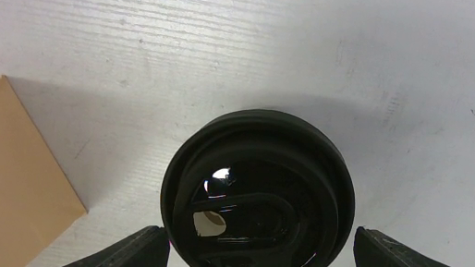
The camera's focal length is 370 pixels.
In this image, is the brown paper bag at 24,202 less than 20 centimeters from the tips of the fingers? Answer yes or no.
Yes.
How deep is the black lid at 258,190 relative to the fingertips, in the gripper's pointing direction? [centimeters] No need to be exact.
1 centimeter.
